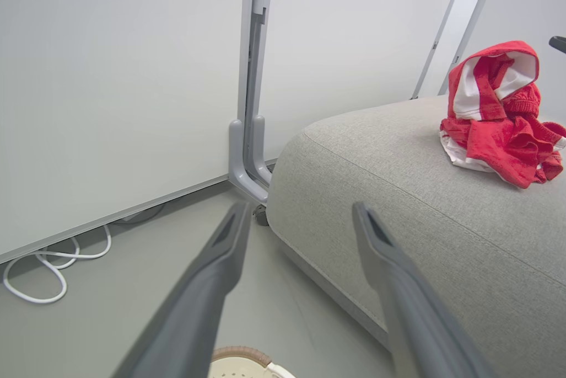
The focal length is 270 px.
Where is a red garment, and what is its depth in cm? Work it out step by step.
Pixel: (492, 124)
Opposite edges: (472, 55), (527, 187)
Size in pixels = √((527 − 472)² + (187 − 55)²) = 143 px
Physical size ≈ 20.0 cm
Depth = focal length × physical size ÷ size in pixels = 270 × 20.0 ÷ 143 = 37.8 cm
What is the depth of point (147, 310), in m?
0.51
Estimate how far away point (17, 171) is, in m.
0.42
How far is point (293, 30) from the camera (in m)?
0.70
